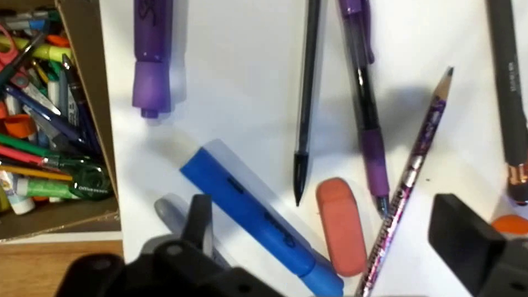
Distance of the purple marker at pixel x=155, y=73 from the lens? Approx. 19.4 cm.
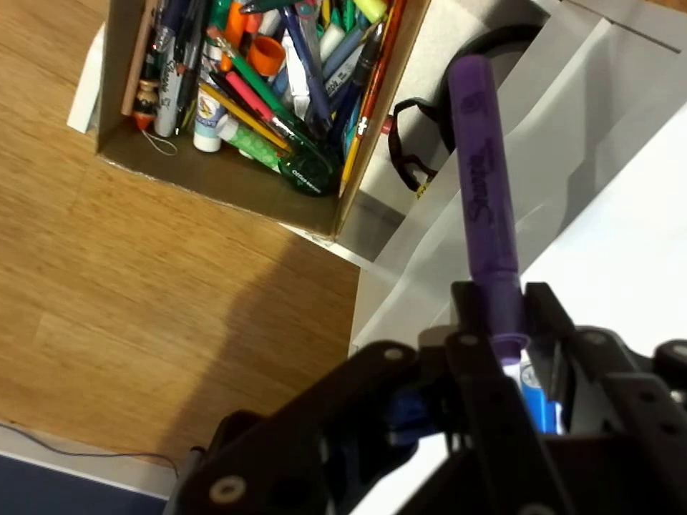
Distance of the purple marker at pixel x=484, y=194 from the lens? Approx. 17.3 cm.
